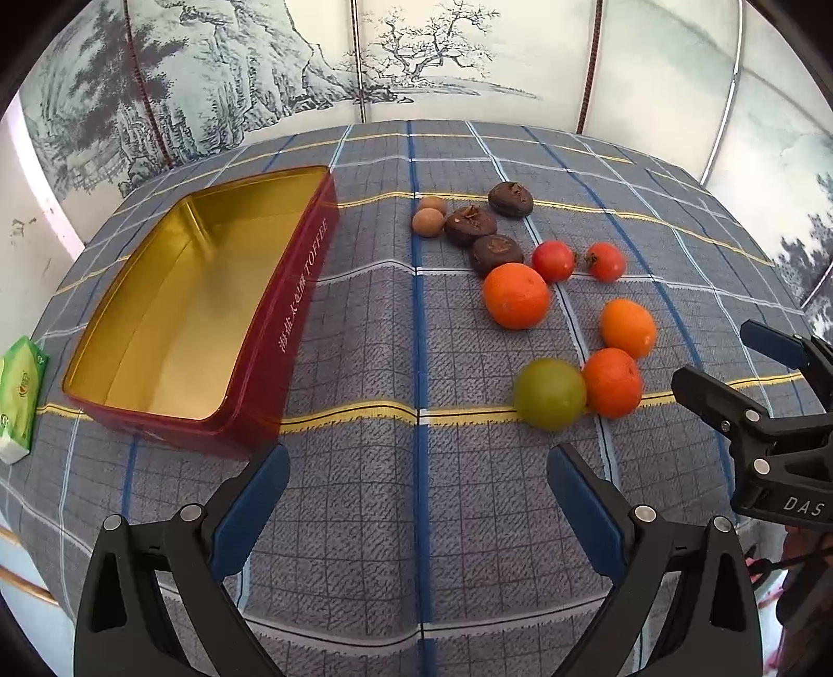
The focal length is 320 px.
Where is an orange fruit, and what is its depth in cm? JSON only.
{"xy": [516, 295], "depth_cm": 17.2}
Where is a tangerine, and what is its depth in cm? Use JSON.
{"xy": [611, 374], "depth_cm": 14.2}
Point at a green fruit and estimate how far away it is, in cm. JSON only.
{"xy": [551, 393], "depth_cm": 13.6}
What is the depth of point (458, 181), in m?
0.308
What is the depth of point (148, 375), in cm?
17.8
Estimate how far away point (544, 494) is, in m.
0.139
